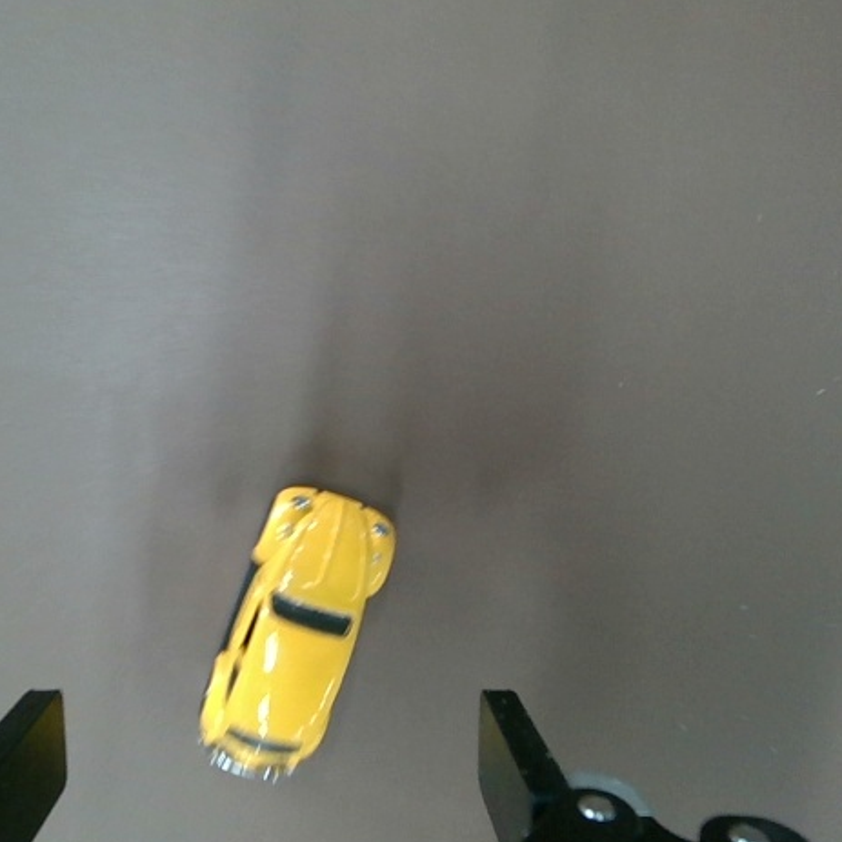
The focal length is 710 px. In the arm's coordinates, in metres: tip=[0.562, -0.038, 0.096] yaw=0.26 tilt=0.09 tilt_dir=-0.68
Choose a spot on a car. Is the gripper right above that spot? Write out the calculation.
Car: at (295, 628)
Where the gripper would land: (275, 585)
Offset right in the image ≈ 0.006 m
Offset up in the image ≈ -0.013 m
Image right, in the arm's axes = (cos(yaw), sin(yaw)) = (cos(0.26), sin(0.26)) = (0.966, 0.257)
Image up, in the arm's axes = (-sin(yaw), cos(yaw)) = (-0.257, 0.966)
Move = offset right * image right + offset up * image up = 0.006 * (0.966, 0.257) + (-0.013) * (-0.257, 0.966) = (0.009, -0.011) m
Target = tip + move = (0.562, -0.038) + (0.009, -0.011) = (0.571, -0.049) m
Distance to move = sqrt(0.009^2 + (-0.011)^2) = 0.014 m
Lined up (within 0.02 m)? 0.014 < 0.02, so yes
